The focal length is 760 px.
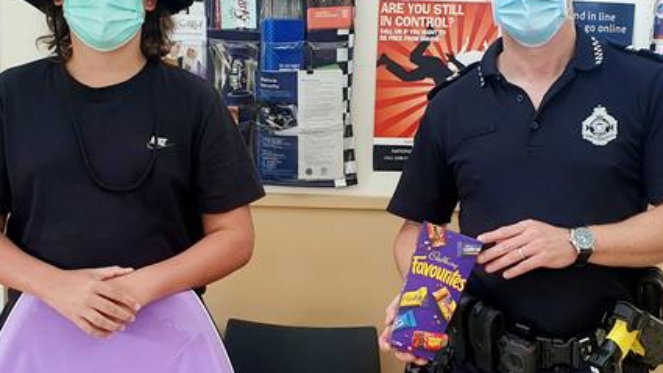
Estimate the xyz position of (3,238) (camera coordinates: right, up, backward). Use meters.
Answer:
(-0.57, -0.09, -1.32)

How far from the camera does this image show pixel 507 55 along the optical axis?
4.98 feet

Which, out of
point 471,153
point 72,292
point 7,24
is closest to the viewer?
point 72,292

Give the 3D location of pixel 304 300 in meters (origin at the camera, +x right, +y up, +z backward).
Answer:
(-0.08, -0.33, -2.20)

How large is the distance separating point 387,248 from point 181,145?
0.97 metres

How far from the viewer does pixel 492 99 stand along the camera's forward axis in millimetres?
1487

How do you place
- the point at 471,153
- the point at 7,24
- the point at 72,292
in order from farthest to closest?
the point at 7,24 > the point at 471,153 > the point at 72,292

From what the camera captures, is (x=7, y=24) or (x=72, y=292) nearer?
(x=72, y=292)

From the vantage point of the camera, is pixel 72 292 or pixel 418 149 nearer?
pixel 72 292

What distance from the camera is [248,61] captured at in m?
2.08

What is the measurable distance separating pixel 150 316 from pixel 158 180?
23cm

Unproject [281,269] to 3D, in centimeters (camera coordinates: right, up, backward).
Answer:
(-14, -24, -218)

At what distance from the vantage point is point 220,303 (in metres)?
2.19

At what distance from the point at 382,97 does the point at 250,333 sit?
734 mm

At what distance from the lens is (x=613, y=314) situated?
1.36m

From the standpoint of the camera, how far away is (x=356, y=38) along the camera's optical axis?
6.87ft

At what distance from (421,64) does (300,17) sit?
1.17 ft

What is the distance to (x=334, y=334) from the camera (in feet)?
6.65

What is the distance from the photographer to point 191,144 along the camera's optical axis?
1359mm

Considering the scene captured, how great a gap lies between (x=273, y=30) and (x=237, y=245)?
0.87m

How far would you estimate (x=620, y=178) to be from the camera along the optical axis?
1404 millimetres

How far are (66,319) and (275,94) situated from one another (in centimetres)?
100

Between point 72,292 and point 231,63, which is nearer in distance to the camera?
point 72,292
